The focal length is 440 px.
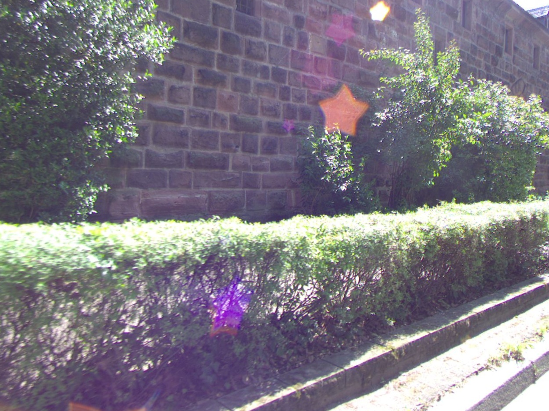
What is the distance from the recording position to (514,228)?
16.4 ft

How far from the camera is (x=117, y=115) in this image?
6333 mm

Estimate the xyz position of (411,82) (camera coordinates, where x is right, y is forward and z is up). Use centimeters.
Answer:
(319, 1022, 277)

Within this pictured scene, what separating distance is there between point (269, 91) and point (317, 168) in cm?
211

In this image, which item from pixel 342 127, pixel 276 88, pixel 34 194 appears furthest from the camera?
pixel 342 127

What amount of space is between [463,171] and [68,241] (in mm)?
13164

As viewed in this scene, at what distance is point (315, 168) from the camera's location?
29.0ft

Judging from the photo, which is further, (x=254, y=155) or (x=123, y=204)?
(x=254, y=155)

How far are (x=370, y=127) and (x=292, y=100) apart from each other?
7.68ft

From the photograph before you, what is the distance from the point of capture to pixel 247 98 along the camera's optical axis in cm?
928

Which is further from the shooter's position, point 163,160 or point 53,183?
point 163,160

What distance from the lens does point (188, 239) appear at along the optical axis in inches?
314

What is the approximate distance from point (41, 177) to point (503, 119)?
45.4 ft

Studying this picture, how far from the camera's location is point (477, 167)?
17.6m

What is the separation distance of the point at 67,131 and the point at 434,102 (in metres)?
7.95

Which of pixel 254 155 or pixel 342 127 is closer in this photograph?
pixel 254 155

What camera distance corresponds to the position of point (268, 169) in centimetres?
984

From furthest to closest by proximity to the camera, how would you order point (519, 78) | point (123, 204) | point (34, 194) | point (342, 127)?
point (519, 78)
point (342, 127)
point (123, 204)
point (34, 194)

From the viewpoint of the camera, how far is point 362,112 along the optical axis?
10325mm

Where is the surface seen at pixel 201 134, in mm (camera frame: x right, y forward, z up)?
(-1450, 8515, 1352)

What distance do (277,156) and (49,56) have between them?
5.82 metres

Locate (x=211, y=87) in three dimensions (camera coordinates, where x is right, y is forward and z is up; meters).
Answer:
(-1.28, 8.66, 2.30)

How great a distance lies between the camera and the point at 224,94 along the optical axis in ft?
28.9
